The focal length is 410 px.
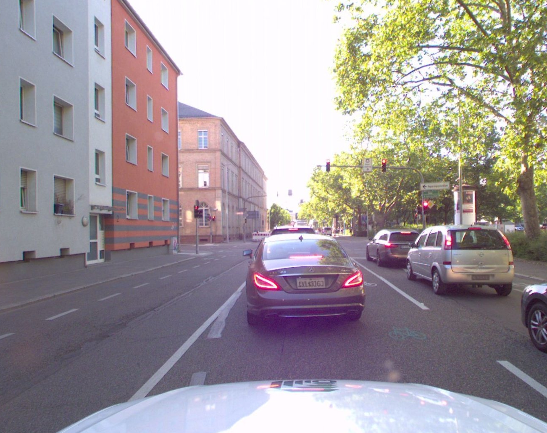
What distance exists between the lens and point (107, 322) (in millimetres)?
7253

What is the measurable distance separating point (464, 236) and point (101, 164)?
15.3 meters

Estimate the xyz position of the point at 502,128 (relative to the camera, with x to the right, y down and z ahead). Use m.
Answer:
(9.25, -3.49, 15.94)

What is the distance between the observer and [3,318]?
8060 mm

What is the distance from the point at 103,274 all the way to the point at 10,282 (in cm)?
283

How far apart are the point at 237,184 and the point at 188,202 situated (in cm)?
1284

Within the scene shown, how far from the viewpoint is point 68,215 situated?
1513 centimetres

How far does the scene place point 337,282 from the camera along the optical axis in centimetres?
575

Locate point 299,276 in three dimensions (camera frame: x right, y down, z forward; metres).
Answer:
(0.39, 0.85, 5.80)

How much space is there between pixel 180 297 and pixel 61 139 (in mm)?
8775

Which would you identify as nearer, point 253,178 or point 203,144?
point 203,144

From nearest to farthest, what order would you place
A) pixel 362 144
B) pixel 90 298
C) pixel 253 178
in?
pixel 90 298 < pixel 362 144 < pixel 253 178

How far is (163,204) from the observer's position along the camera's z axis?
25328mm

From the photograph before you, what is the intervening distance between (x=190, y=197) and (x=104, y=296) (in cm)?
3583

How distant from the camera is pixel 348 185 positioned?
184 feet

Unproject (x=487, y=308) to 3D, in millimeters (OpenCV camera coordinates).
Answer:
(4014, 1693, 7334)

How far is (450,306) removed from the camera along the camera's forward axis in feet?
24.6

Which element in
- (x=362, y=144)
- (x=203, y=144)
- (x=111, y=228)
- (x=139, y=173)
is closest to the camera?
(x=111, y=228)

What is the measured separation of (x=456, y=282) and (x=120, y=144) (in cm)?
1635

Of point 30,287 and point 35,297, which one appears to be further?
point 30,287

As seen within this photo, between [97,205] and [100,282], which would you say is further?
[97,205]

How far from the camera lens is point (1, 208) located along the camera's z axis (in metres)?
12.0

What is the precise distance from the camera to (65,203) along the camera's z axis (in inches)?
609
